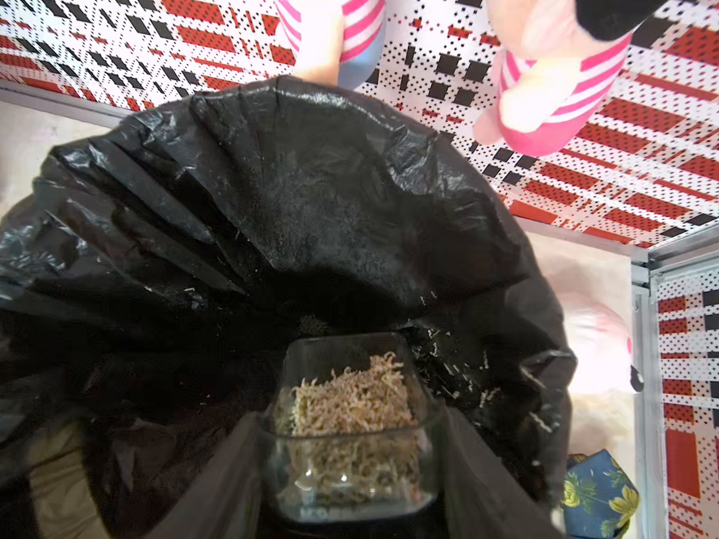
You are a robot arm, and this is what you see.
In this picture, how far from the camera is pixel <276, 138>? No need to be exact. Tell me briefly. About 168 millimeters.
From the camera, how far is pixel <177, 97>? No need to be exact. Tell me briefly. About 454 millimeters from the camera.
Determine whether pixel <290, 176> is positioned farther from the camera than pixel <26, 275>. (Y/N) Y
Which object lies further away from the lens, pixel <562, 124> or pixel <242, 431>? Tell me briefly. Looks like pixel <562, 124>.
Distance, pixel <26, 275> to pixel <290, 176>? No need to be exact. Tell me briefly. Straight line: 134 millimeters.
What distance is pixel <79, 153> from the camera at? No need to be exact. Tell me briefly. Pixel <79, 153> sits about 129 millimeters away.
